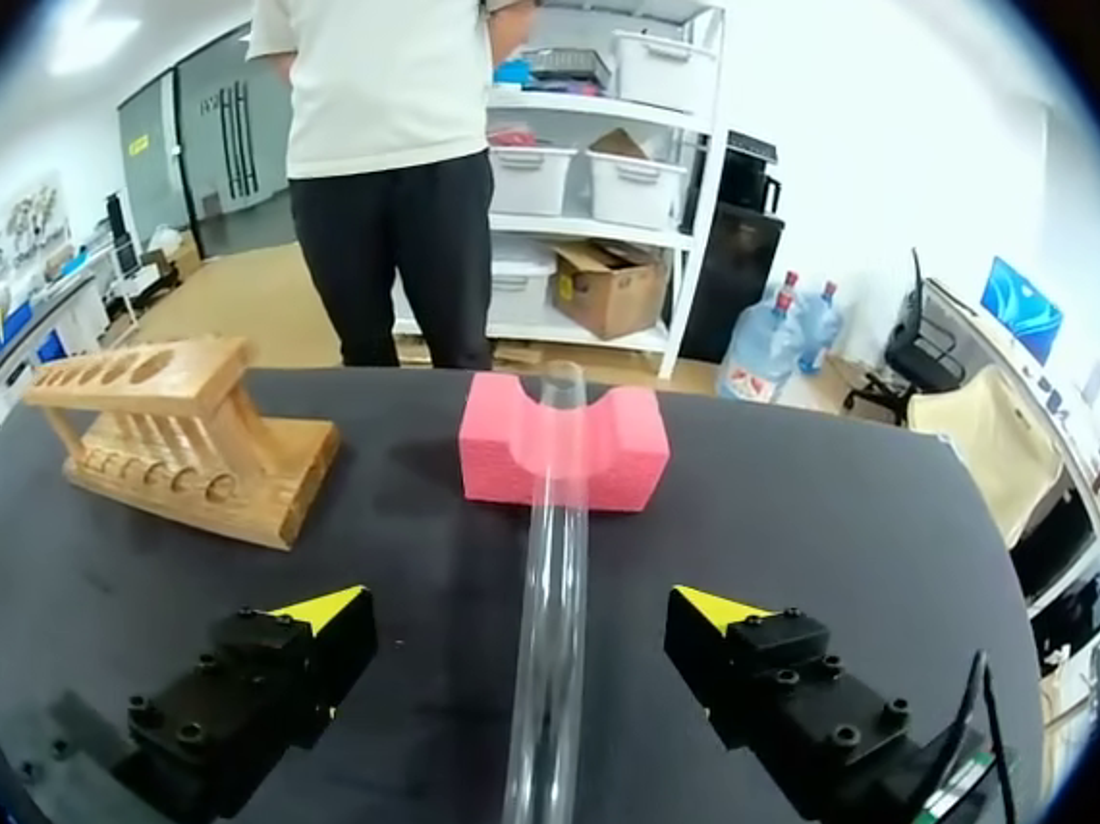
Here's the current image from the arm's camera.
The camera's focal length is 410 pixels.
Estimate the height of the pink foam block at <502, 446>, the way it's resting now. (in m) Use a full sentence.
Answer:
In this pose, the height of the pink foam block at <502, 446> is 0.040 meters.
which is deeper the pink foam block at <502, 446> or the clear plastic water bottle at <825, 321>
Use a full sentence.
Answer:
As for the pink foam block at <502, 446> and the clear plastic water bottle at <825, 321>, the farther away is the clear plastic water bottle.
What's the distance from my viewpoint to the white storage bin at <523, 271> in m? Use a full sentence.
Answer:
The white storage bin at <523, 271> is at a depth of 1.263 meters.
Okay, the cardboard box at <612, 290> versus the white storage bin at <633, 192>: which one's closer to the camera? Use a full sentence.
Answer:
Of the cardboard box at <612, 290> and the white storage bin at <633, 192>, the lower depth value goes to the white storage bin.
